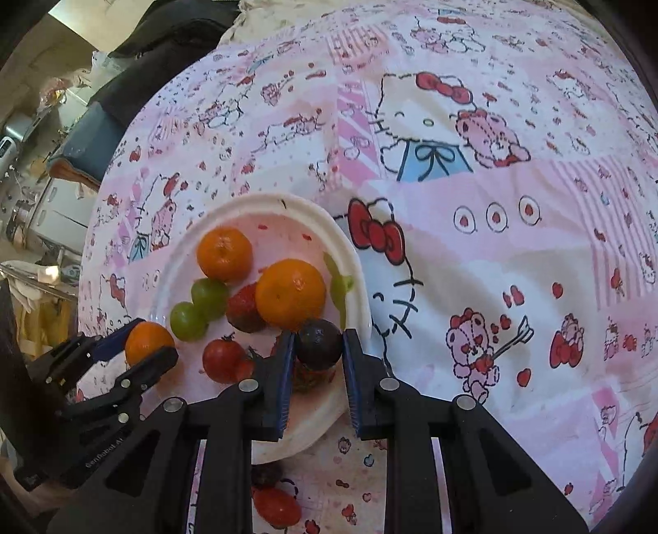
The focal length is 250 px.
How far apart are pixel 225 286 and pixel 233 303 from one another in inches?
1.17

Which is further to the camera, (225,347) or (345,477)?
(225,347)

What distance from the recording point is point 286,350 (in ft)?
0.322

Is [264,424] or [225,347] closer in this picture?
[264,424]

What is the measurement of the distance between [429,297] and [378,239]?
4.5 centimetres

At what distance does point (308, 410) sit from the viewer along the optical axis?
0.439 ft

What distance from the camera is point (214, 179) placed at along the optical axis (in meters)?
0.234

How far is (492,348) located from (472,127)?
0.482ft

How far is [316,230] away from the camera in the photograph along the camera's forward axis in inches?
6.43

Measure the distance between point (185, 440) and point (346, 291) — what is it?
0.366 feet

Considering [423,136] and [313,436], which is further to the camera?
[423,136]

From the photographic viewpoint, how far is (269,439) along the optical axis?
0.202 ft

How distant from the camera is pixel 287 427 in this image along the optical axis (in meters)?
0.135

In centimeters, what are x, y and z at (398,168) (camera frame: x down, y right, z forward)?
(-6.9, 5.3, 15.1)

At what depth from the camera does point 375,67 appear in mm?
196

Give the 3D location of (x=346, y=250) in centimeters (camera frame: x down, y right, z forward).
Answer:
(-1.3, 1.6, 14.3)

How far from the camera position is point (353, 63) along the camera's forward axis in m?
0.216

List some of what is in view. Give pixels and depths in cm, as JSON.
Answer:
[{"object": "dark grape", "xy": [318, 343], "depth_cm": 10.9}]
